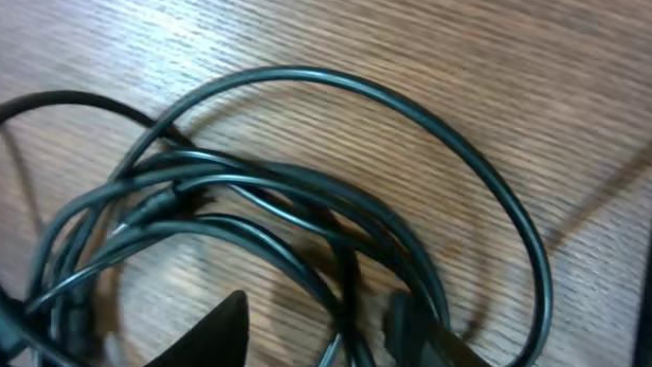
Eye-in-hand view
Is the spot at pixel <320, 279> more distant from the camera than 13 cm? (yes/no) no
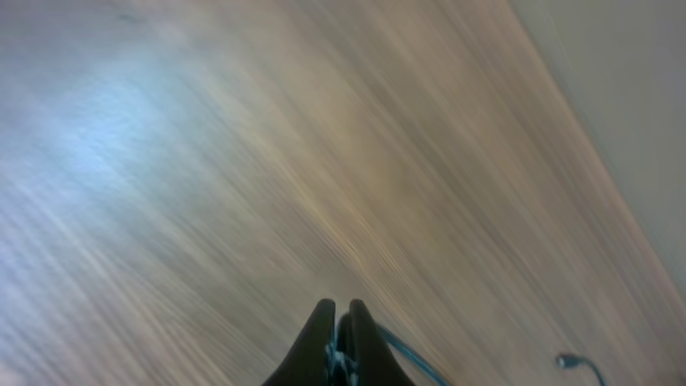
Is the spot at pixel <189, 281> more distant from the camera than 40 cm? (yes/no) no
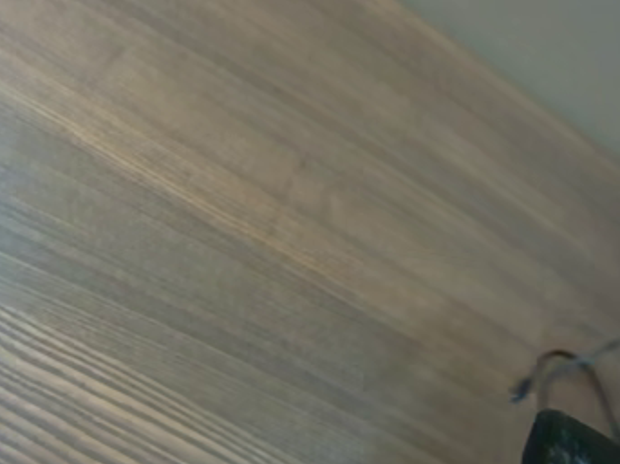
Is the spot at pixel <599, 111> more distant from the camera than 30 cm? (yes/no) yes
